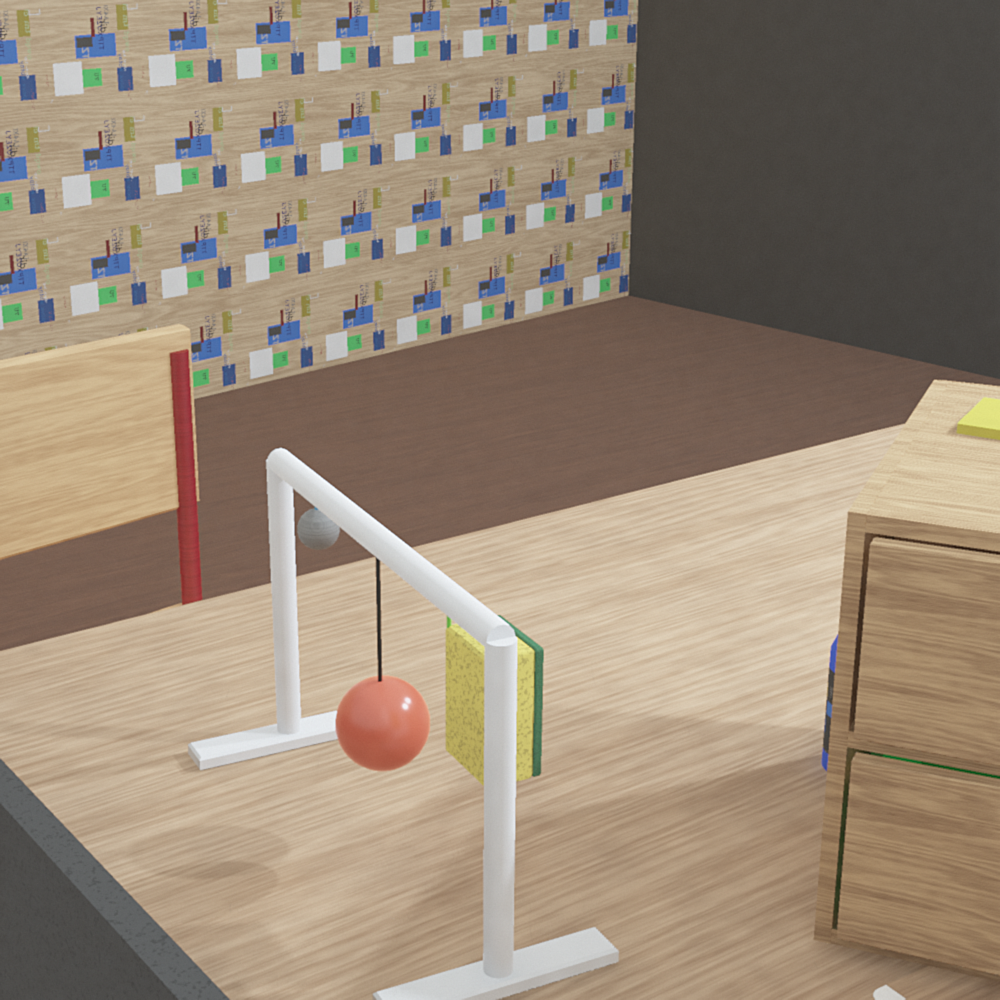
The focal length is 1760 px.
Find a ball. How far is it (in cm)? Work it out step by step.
Position in the image: (317, 530)
Opposite edges: (301, 518), (332, 544)
Apparent size = √((332 − 301)² + (544 − 518)²) = 40 px
True size ≈ 3.0 cm
Depth = focal length × true size ÷ apparent size = 1760 × 3.0 ÷ 40 = 132.0 cm
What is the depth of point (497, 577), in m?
1.751
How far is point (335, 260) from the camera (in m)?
5.169
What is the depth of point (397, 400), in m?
4.930
